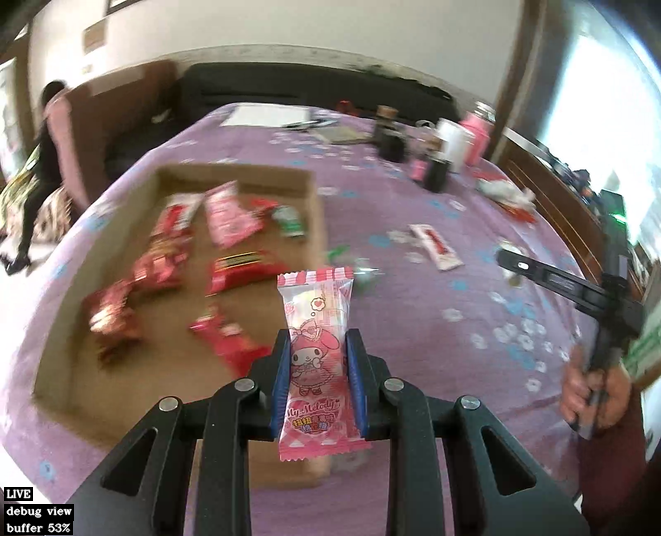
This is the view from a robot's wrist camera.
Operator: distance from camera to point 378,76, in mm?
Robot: around 1204 mm
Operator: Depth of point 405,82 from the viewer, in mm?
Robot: around 1222 mm
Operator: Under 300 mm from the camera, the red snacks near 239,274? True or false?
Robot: true
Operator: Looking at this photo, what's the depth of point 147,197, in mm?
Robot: around 243 mm
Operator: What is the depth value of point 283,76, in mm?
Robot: around 1159 mm
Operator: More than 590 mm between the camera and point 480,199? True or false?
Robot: false
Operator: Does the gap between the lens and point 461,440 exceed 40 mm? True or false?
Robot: true
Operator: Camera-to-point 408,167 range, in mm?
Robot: around 437 mm
